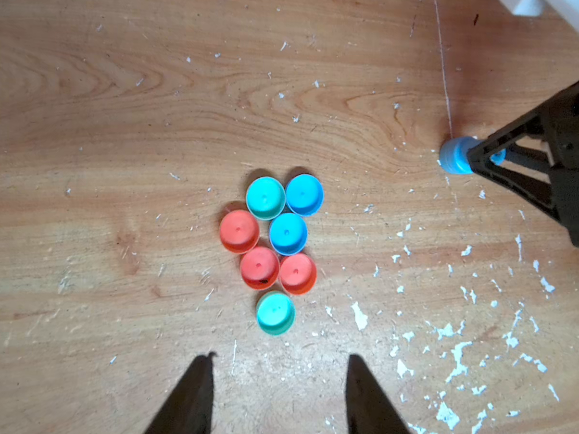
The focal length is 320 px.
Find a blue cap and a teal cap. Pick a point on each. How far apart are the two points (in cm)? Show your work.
Blue cap: at (288, 234), depth ≈ 22.0 cm
Teal cap: at (266, 194), depth ≈ 21.6 cm
Offset in the image plane ≈ 3.0 cm
Depth offset = 22.0 − 21.6 = 0.4 cm
Total distance = √(offset in the image plane² + depth offset²) = √(3.0² + 0.4²) = 3.0 cm
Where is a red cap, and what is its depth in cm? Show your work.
Location: (259, 266)
Opposite edges: (253, 248), (266, 287)
Span in pixels = √((266 − 253)² + (287 − 248)²) = 41 px
Real span ≈ 2.6 cm
Depth = focal length × real span ÷ span in pixels = 320 × 2.6 ÷ 41 = 20.3 cm
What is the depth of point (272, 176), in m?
0.221
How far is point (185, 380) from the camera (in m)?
0.083
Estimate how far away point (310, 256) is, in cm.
22.8
